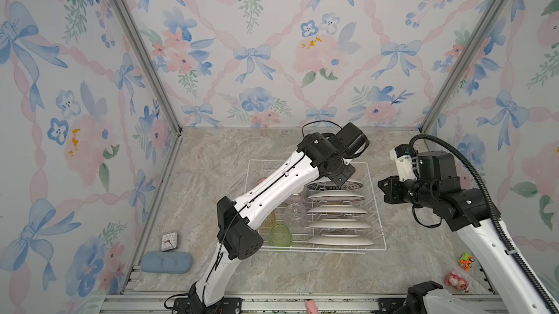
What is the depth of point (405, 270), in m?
0.834
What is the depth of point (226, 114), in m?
1.201
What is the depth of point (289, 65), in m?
1.018
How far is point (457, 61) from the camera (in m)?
0.991
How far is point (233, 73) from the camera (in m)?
1.045
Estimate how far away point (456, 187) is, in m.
0.530
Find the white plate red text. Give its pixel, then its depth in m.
(330, 208), 0.845 m
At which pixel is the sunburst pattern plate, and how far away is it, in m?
(336, 197), 0.940 m
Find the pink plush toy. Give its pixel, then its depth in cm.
(452, 279), 78.3 cm
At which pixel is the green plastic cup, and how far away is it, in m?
(280, 233), 0.798 m
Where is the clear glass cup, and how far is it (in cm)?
(296, 213), 84.0 cm
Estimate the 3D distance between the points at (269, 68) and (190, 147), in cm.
49.6
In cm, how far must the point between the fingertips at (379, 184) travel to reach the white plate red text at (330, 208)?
18.7
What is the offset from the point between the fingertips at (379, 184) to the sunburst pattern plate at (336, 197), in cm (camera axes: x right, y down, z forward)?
-8.4, 7.1, 20.0
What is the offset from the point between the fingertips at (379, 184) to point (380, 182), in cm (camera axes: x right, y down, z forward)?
0.0, -0.7, -1.4
